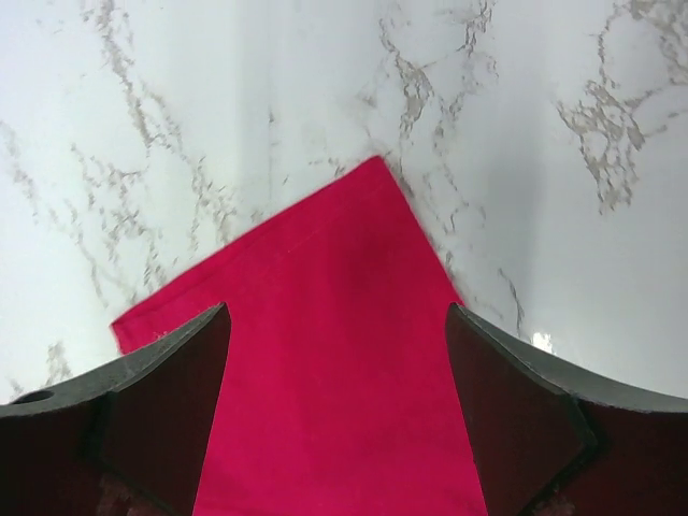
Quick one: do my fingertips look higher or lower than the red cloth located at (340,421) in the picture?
Higher.

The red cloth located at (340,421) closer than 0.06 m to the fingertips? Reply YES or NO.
NO.

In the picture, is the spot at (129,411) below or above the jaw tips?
Below.

